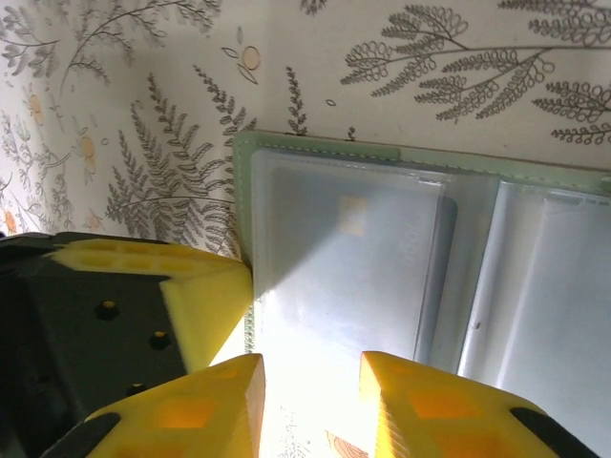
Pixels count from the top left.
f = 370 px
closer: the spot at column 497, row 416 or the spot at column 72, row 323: spot at column 497, row 416
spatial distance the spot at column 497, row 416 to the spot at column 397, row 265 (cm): 4.7
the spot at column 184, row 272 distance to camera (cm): 11.8
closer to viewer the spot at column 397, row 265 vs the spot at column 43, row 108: spot at column 397, row 265
